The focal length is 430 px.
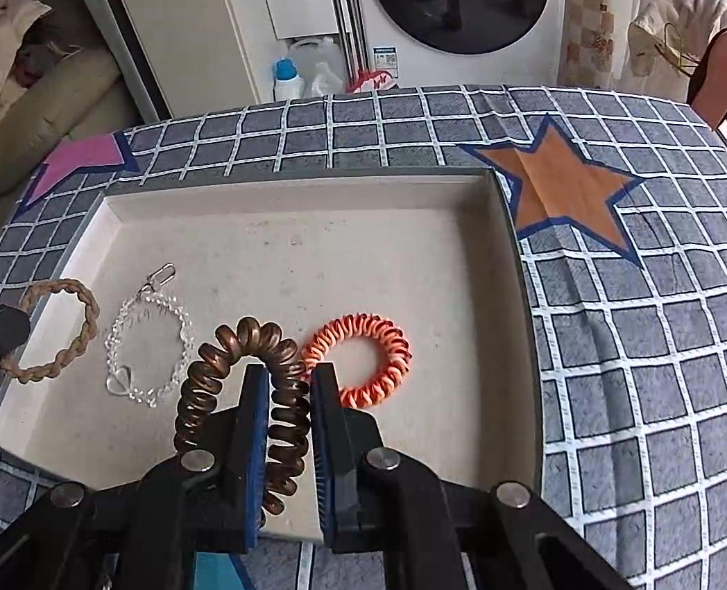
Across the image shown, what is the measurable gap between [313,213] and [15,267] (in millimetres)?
286

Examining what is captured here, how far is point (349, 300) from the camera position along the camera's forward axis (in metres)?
0.245

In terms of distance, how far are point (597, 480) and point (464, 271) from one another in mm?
143

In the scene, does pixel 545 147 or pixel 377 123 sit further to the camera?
pixel 377 123

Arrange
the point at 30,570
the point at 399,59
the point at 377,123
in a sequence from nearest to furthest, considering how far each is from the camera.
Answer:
1. the point at 30,570
2. the point at 377,123
3. the point at 399,59

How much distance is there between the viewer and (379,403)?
209 mm

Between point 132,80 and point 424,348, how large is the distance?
110.8cm

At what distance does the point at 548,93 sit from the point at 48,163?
1.819 feet

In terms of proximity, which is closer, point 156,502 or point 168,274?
point 156,502

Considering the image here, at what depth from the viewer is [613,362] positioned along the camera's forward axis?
0.208 m

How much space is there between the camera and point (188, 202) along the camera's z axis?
0.940 ft

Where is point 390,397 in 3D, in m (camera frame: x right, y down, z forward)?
(0.015, 0.051, 0.211)

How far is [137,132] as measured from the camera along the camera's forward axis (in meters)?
0.381

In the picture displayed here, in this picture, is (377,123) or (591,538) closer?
(591,538)

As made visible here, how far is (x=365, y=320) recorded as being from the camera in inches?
8.76

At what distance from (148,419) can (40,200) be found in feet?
1.028

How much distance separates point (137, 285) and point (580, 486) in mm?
297

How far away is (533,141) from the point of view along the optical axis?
0.320m

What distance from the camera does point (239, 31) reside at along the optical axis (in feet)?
2.667

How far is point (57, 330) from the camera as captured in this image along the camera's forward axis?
237 mm

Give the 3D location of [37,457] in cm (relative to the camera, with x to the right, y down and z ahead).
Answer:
(-19.4, 10.7, 19.3)

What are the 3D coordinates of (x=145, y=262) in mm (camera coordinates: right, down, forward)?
(-155, -23, 277)

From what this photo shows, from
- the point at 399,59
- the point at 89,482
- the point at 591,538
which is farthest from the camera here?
the point at 399,59
